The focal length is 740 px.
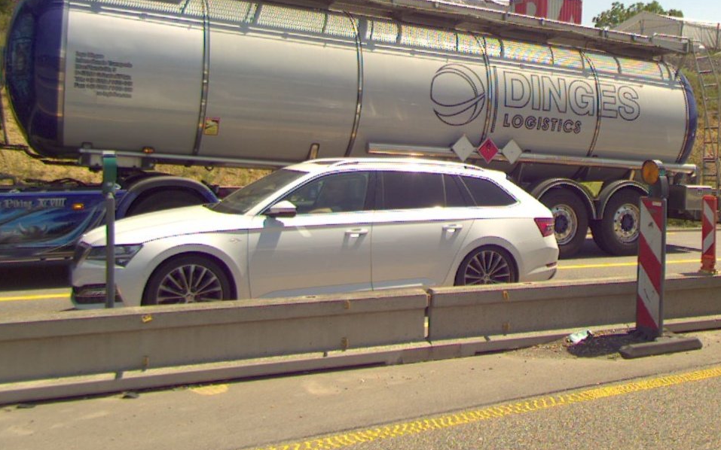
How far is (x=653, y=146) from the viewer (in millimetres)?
12061

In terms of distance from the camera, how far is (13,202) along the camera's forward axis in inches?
339

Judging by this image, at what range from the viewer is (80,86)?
350 inches

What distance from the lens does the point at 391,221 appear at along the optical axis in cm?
700

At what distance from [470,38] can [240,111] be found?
362cm

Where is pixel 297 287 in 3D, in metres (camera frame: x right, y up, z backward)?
(-0.53, -0.52, -6.74)

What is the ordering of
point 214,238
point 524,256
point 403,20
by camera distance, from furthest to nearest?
point 403,20, point 524,256, point 214,238

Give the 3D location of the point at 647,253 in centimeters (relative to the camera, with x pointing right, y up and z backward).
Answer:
(236, -23, -590)

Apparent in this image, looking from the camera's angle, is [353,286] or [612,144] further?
[612,144]

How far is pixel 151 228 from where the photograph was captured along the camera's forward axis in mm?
6754

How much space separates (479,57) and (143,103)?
467 cm

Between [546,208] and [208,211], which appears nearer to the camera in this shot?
[208,211]

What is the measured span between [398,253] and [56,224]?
4136 millimetres

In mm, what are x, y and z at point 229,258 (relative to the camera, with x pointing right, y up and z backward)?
(-1088, -265, -6514)

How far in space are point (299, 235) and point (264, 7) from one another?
4.20 meters

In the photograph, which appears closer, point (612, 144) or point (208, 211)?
point (208, 211)

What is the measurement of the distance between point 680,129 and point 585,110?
210cm

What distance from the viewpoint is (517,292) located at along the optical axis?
5.92 meters

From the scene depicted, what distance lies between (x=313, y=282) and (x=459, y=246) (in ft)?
4.87

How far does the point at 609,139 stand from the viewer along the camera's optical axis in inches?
460

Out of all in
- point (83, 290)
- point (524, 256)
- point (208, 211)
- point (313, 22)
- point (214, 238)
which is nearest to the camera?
point (214, 238)

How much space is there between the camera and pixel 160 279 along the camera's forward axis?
6580 mm

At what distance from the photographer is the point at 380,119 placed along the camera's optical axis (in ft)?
33.6
